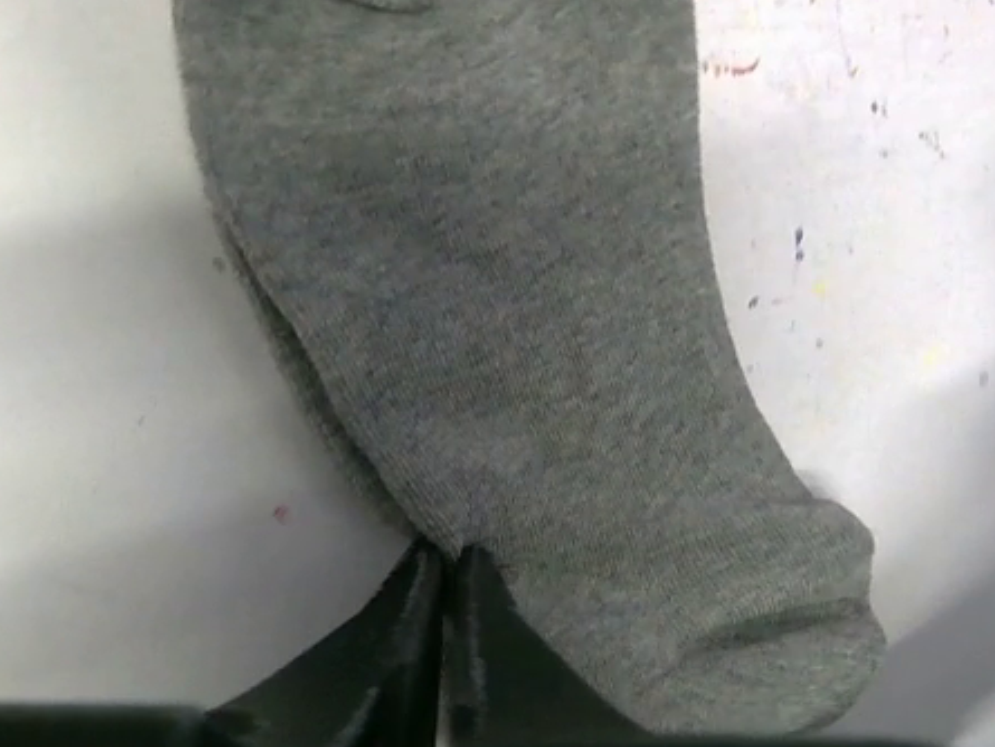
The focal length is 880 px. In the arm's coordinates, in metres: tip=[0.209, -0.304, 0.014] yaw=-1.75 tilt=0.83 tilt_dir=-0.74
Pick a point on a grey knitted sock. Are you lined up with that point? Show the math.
Grey knitted sock: at (441, 108)
Going straight down, the gripper lands at: (434, 553)
Offset right in the image ≈ -0.001 m
Offset up in the image ≈ 0.073 m
Image right, in the arm's axes = (cos(yaw), sin(yaw)) = (cos(-1.75), sin(-1.75)) = (-0.178, -0.984)
Image up, in the arm's axes = (-sin(yaw), cos(yaw)) = (0.984, -0.178)
Move = offset right × image right + offset up × image up = -0.001 × (-0.178, -0.984) + 0.073 × (0.984, -0.178) = (0.072, -0.012) m
Goal = tip + move = (0.209, -0.304) + (0.072, -0.012) = (0.281, -0.316) m
Length of the move = √(0.072² + (-0.012)²) = 0.073 m
Lined up (within 0.02 m)? 0.073 ≥ 0.02, so no
